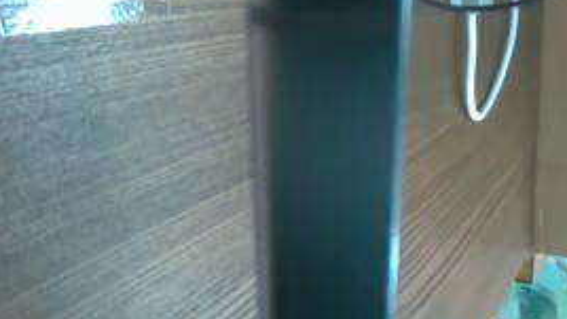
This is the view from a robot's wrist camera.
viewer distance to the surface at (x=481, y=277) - 0.710 metres
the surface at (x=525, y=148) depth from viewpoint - 0.850 metres
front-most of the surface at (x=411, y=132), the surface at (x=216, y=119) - the surface at (x=216, y=119)
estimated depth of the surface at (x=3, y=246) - 0.199 metres
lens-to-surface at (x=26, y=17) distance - 0.197 metres
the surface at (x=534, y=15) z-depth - 0.810 metres
